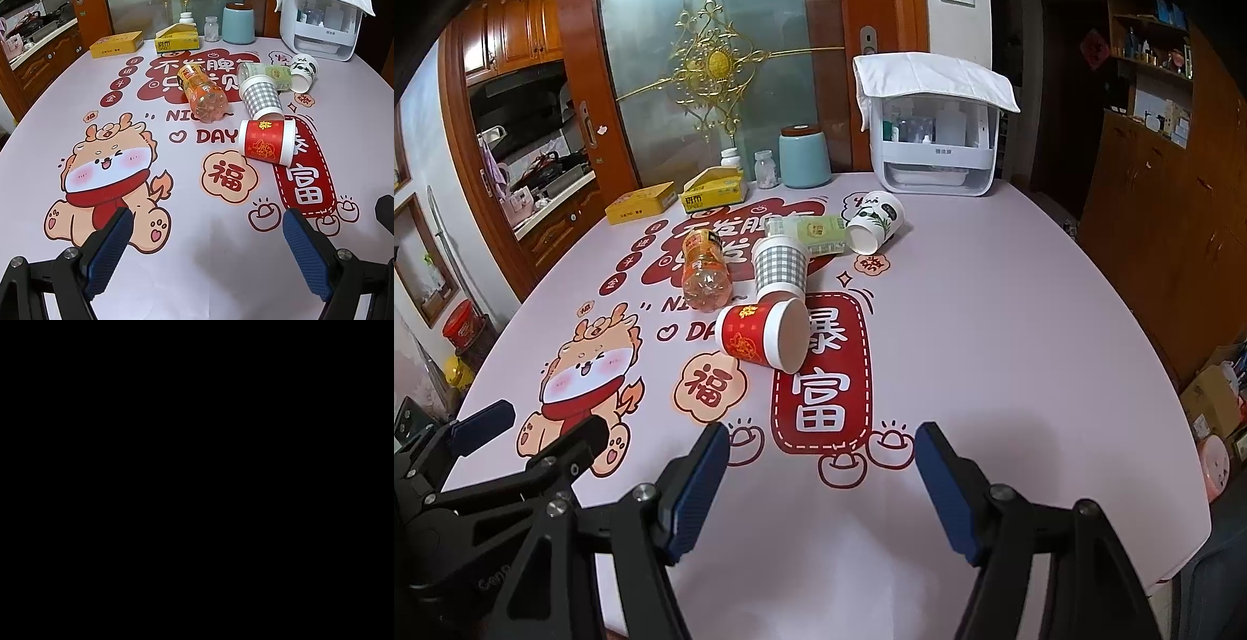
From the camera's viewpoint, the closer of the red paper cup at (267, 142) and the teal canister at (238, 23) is the red paper cup.
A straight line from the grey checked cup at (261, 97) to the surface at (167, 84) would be 23.9 cm long.
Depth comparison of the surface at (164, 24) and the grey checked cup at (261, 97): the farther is the surface at (164, 24).
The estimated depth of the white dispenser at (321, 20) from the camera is 47.0 cm.
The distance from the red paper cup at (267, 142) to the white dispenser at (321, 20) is 54.0 cm.
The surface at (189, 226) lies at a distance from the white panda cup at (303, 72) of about 38.6 cm.
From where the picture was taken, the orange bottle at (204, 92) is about 33.6 cm away.
